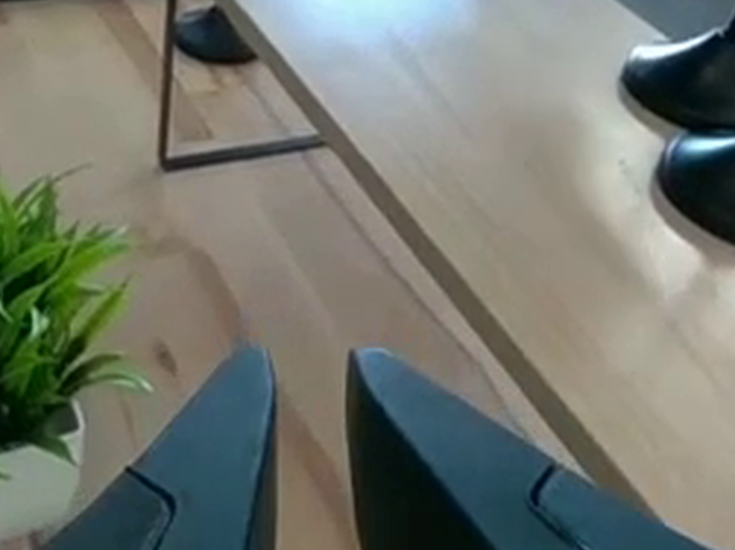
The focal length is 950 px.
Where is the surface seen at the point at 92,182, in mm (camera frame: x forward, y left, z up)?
(540, 161, 54)

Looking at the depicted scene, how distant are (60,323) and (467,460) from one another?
0.25 metres

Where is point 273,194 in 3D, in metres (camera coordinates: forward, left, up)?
(0.567, 0.057, 0.048)

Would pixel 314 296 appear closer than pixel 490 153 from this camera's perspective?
No

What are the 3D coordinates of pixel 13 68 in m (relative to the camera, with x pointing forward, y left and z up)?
(0.613, 0.239, 0.139)

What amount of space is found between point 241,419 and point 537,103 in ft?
1.11

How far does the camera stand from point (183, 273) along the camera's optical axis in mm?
499

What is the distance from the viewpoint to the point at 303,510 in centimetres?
40.6

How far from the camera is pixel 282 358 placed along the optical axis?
46.9 cm

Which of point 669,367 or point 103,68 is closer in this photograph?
point 669,367

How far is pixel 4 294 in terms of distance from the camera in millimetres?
283

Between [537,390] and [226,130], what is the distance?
371 millimetres

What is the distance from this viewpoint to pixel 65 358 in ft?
1.03

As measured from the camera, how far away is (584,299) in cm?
31.7

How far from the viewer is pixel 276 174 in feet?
1.91

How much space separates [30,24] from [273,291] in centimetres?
31.3

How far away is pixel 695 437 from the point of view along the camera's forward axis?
11.05 inches

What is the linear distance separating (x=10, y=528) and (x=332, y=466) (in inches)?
5.55

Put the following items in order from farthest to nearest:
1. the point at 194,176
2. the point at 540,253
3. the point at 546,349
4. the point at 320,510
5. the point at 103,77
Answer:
the point at 103,77, the point at 194,176, the point at 320,510, the point at 540,253, the point at 546,349

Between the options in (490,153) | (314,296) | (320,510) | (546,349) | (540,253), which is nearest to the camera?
(546,349)

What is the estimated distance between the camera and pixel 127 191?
542 millimetres

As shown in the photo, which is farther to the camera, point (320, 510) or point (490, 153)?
point (320, 510)

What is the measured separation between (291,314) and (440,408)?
0.41m
